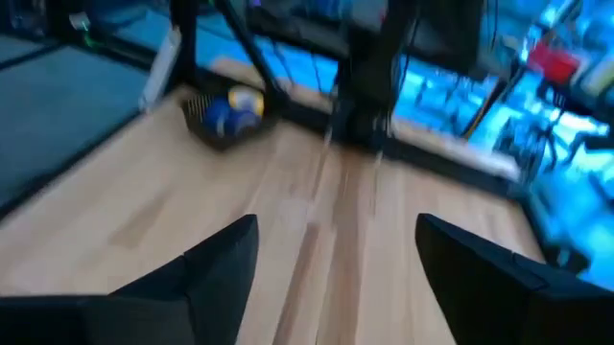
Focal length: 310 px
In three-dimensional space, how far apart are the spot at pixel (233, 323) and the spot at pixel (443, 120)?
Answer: 120.0 inches
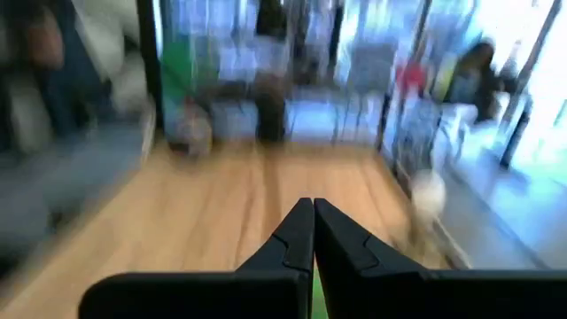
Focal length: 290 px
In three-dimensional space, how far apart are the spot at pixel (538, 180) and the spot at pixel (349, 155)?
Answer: 119.8 inches
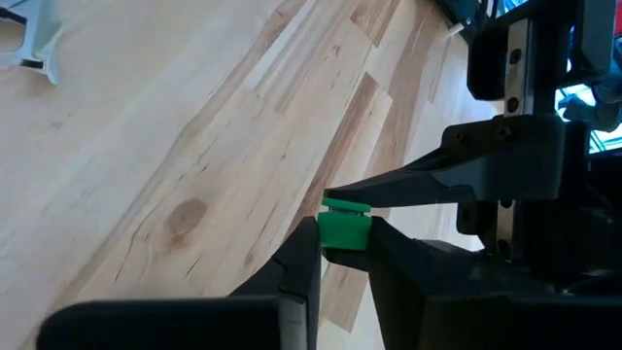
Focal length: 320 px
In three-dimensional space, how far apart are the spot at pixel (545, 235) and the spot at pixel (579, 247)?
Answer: 0.5 inches
